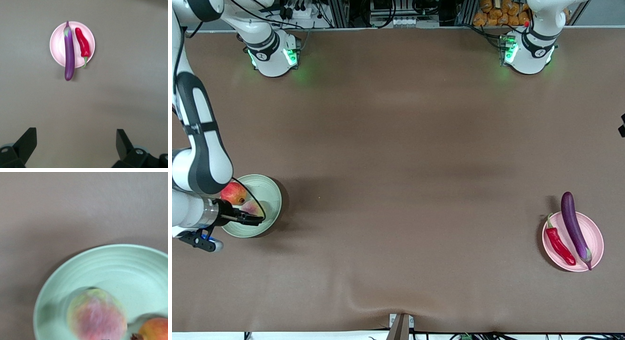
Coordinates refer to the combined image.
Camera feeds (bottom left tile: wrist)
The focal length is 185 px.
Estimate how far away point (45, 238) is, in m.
0.25
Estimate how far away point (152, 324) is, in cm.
23.0
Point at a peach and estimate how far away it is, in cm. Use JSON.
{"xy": [96, 318], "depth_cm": 21.4}
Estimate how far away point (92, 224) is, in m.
0.24
